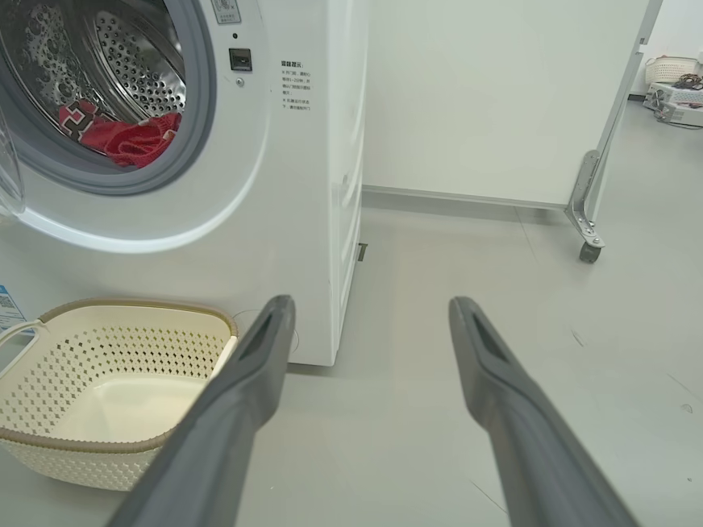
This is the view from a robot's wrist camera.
1. Camera distance of the spot at (84, 152)? (in mm) A rough figure will do.
About 535 millimetres.
2. Estimate the distance between the camera and the spot at (353, 312). (in mm) A rough figure will do.
About 791 millimetres.
3. How far from the camera would you say the spot at (426, 60) is? (in mm) A rough figure will do.
About 942 millimetres.
4. What's the depth of the spot at (483, 228) in this frame? (in mm) A rough figure will do.
About 1125 millimetres.
5. camera to the spot at (673, 86) distance pls
(in mm) A rough figure will do.
About 2615 millimetres.
6. Compute the depth of the spot at (208, 182) in camera coordinates. (in mm) A rough figure will do.
About 489 millimetres.
7. Range to the spot at (612, 133)? (in mm) A rough figure will do.
About 967 millimetres.
